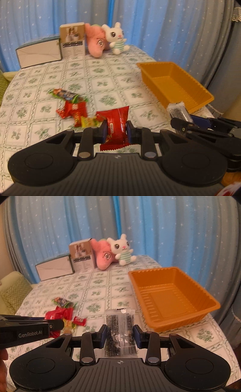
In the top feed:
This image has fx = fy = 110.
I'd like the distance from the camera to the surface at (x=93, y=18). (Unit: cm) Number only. 63.2
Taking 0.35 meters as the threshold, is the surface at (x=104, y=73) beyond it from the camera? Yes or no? Yes
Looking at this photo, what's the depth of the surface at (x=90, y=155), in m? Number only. 0.060
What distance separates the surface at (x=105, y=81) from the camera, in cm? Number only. 41.9
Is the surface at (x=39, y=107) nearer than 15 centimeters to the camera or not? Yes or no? No
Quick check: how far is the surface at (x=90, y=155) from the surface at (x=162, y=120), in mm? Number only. 288
